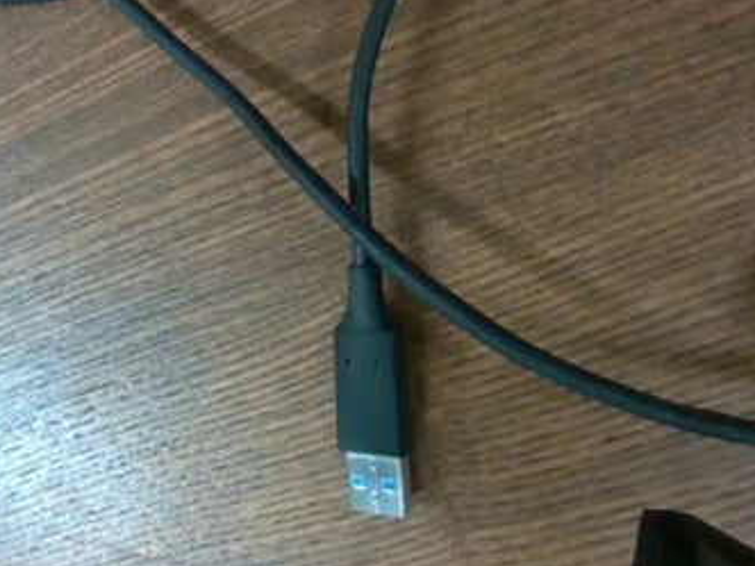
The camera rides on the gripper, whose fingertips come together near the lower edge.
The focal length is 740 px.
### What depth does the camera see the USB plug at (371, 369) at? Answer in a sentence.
The estimated depth of the USB plug at (371, 369) from the camera is 142 millimetres.

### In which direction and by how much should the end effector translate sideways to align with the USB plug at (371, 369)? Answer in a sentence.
The side offset from the fingertips to the USB plug at (371, 369) works out to 14 millimetres to the right.

